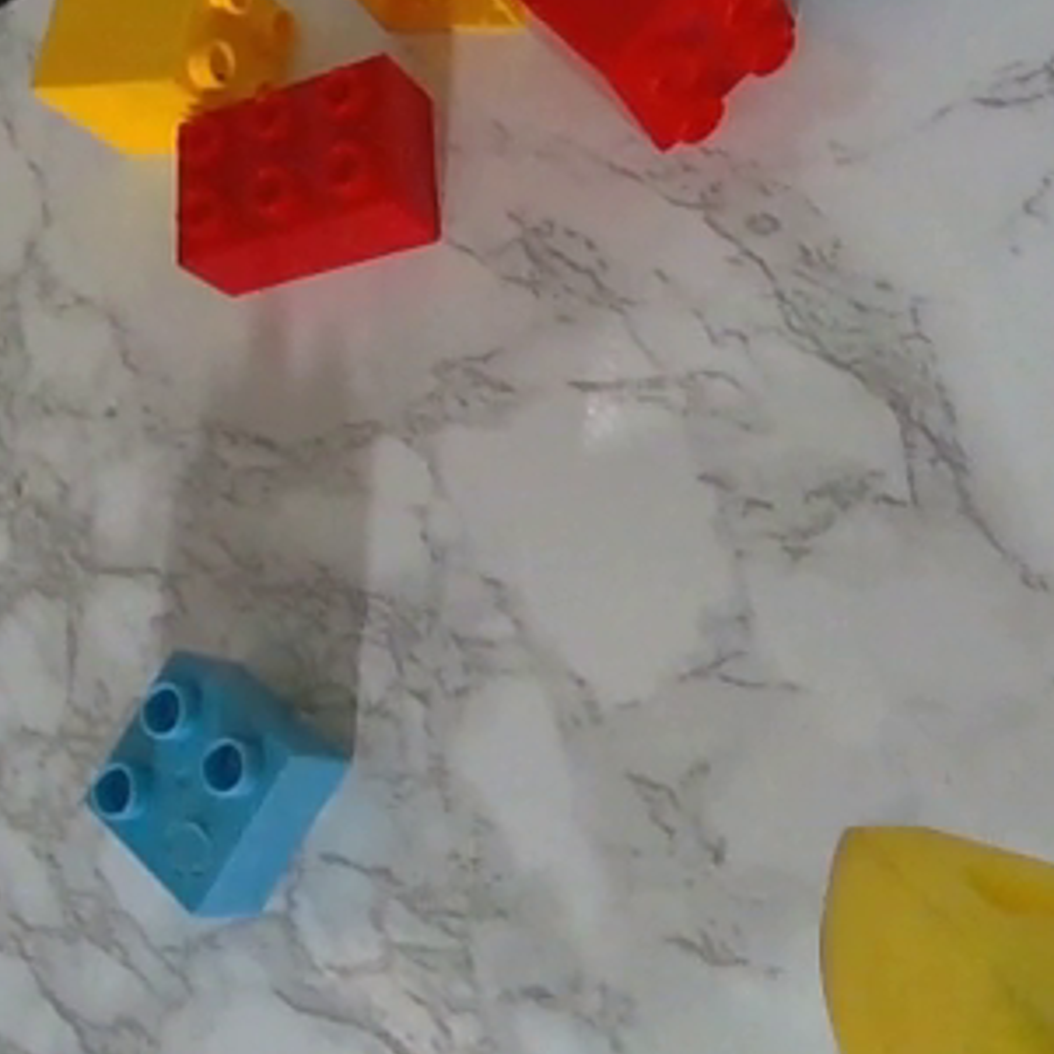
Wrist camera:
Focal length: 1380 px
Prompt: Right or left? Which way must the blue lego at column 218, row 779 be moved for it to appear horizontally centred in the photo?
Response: right

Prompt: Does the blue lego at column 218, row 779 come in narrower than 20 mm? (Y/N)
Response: N.

